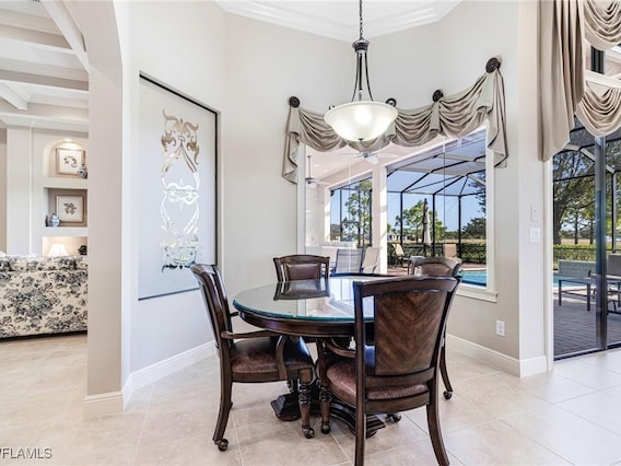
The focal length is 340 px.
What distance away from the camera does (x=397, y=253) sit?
19.6 feet

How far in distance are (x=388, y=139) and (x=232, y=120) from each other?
66.8 inches

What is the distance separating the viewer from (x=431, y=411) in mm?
1650

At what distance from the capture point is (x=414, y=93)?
3.79 metres

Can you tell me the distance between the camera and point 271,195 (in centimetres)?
375

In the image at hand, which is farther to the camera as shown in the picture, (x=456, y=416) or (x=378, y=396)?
(x=456, y=416)

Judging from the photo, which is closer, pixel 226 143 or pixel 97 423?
pixel 97 423

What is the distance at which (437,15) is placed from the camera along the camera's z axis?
3.62 meters

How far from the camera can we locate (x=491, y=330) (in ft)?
9.94

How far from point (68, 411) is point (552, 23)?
15.5 feet

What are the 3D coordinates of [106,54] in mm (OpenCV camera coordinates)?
(-1309, -1152, 2251)

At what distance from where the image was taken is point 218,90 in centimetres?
351

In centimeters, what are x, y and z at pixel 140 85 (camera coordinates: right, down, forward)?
(-138, -120, 285)

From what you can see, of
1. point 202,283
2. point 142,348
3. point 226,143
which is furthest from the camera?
point 226,143

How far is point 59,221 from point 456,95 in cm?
765

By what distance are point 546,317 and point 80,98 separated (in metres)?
7.49

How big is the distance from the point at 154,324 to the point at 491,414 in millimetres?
2640

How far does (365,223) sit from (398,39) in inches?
110

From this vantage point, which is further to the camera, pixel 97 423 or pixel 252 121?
pixel 252 121

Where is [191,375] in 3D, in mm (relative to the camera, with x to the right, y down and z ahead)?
(-1018, 1231, 2981)

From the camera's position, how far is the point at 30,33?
4.02 meters

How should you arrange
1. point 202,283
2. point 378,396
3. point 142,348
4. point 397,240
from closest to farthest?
point 378,396 < point 202,283 < point 142,348 < point 397,240

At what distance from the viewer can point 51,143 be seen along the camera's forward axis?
6.92 meters
